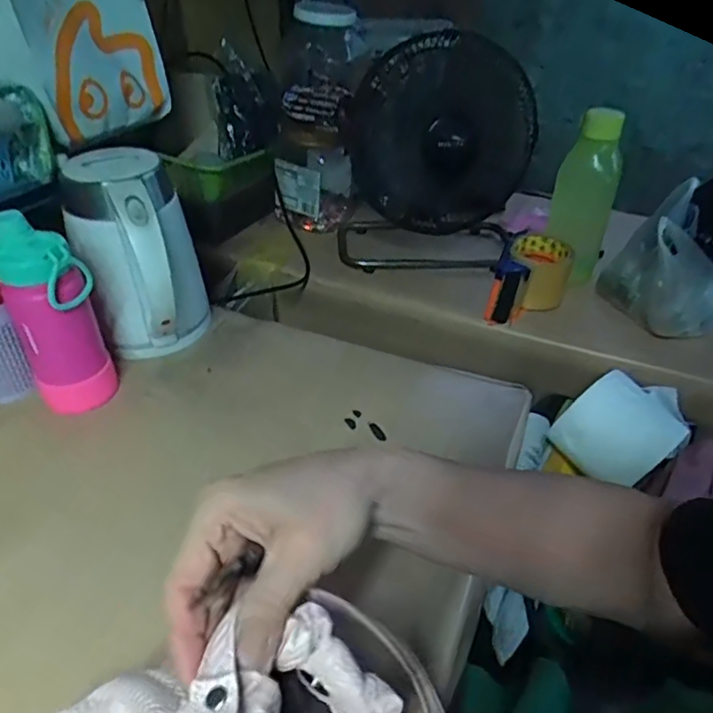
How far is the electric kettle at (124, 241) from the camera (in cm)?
66.2
